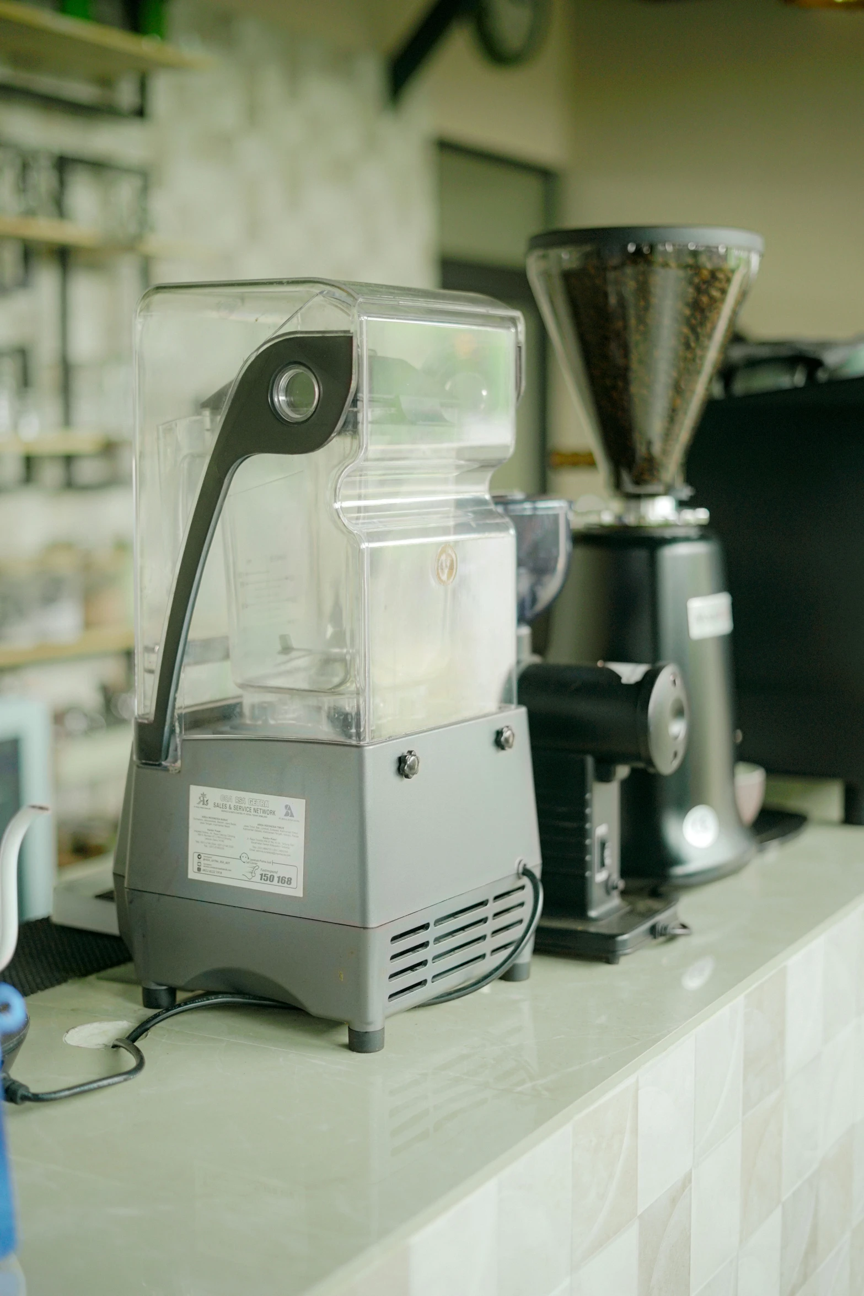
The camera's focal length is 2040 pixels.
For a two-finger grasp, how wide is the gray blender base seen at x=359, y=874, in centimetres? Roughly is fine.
26 centimetres
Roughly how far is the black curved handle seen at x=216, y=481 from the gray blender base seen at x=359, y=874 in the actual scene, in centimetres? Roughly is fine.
25 centimetres
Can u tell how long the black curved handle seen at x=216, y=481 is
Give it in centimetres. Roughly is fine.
27 centimetres
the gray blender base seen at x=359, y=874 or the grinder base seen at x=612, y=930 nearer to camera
The gray blender base
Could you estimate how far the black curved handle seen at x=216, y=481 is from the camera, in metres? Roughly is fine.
1.22 metres
